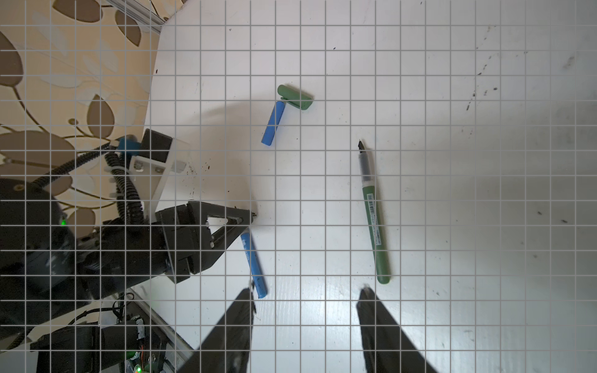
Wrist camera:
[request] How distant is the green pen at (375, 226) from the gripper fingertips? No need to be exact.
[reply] 111 millimetres
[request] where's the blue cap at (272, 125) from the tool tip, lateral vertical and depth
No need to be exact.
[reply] left 41 millimetres, then up 25 millimetres, then forward 224 millimetres
